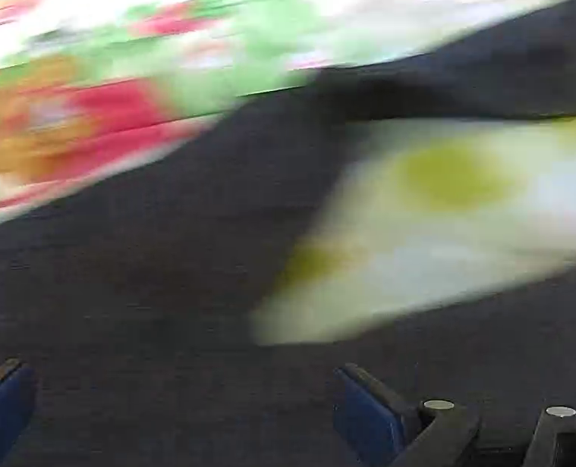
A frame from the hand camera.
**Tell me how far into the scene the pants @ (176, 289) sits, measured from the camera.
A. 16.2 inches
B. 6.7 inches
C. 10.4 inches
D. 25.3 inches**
C

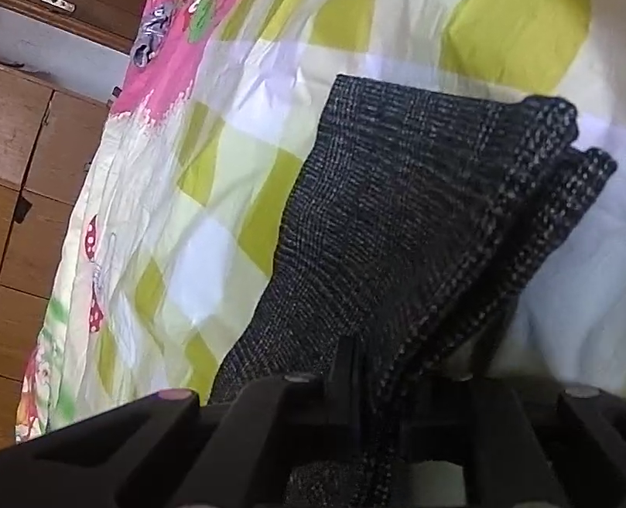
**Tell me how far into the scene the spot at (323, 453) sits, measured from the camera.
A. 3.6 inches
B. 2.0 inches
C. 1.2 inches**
A

